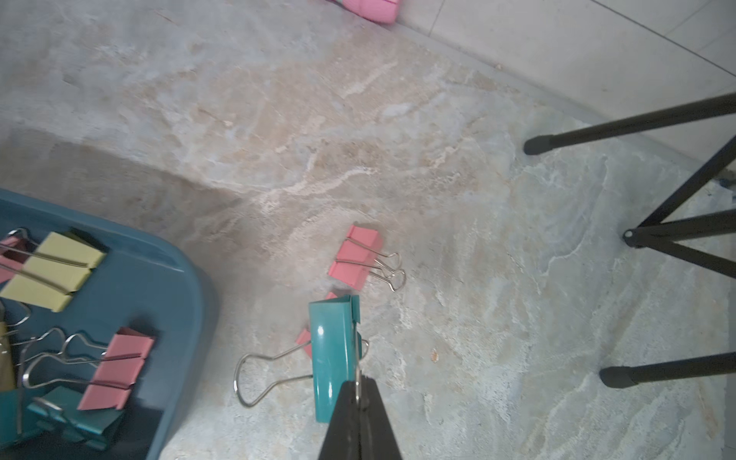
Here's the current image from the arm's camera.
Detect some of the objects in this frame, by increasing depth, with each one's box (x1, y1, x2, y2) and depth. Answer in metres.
pink object: [77, 328, 154, 410]; 0.195 m
blue plastic tray: [0, 189, 218, 460]; 0.217 m
pink object: [328, 225, 383, 291]; 0.222 m
pink binder clip: [328, 225, 406, 292]; 0.229 m

